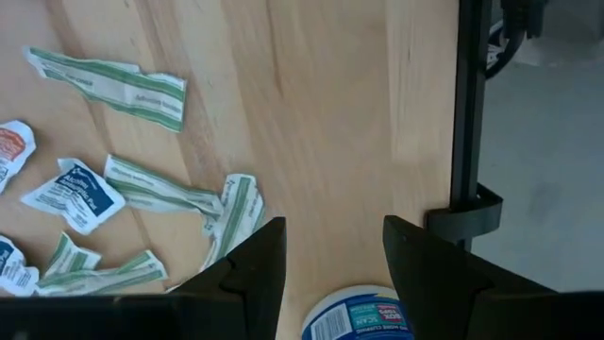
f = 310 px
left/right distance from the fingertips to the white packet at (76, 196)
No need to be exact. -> 164 millimetres to the left
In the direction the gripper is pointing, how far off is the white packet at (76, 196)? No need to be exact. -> 89 millimetres
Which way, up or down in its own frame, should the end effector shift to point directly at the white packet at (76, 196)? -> down
